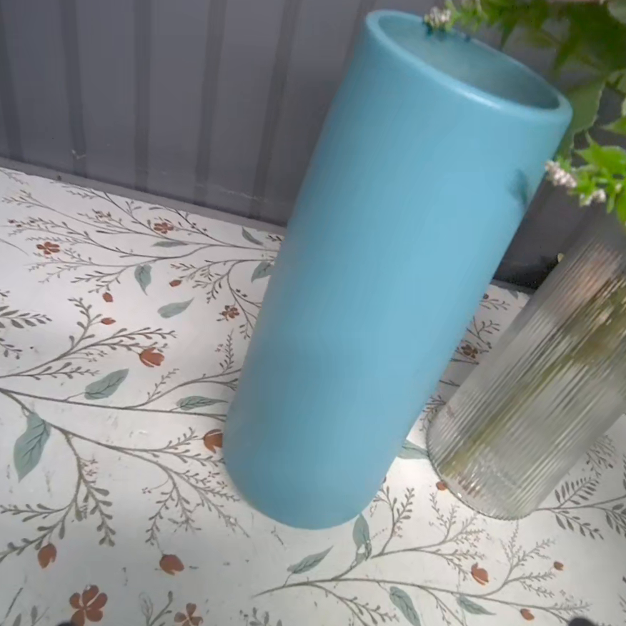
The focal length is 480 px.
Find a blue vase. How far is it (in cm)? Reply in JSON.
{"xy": [445, 126], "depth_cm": 13.3}
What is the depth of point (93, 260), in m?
0.367
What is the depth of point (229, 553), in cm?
25.2
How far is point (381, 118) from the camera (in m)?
0.140
